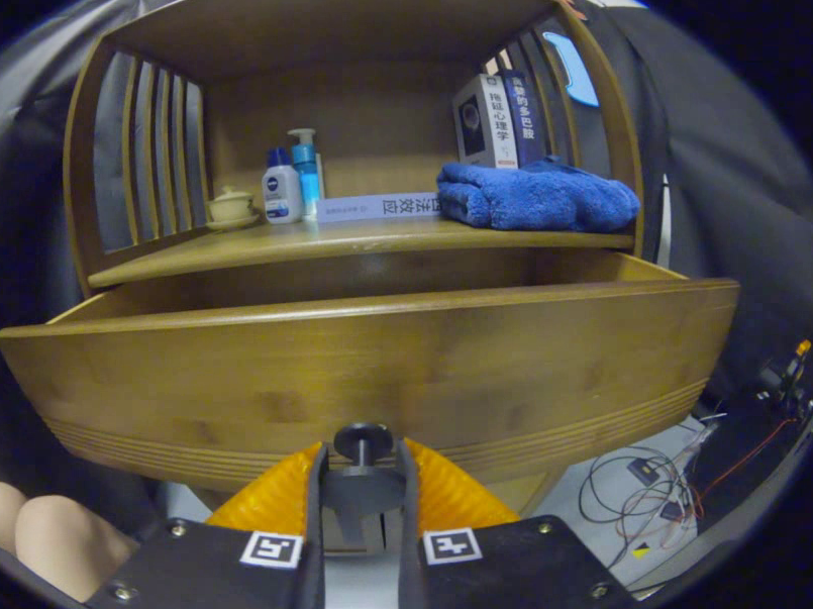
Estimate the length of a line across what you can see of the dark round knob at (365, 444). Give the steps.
Real size ≈ 2.6 cm
Edge pixels: (333, 444), (393, 444)
Size in pixels = 393 - 333 = 60 px
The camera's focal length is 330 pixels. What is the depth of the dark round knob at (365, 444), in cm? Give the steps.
Distance = focal length · real size / size in pixels = 330 · 2.6 / 60 = 14.3 cm
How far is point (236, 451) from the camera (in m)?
0.15
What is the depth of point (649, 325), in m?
0.12
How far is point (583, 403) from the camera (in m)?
0.14
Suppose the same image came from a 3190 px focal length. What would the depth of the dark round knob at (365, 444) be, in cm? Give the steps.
Distance = focal length · real size / size in pixels = 3190 · 2.6 / 60 = 138.2 cm
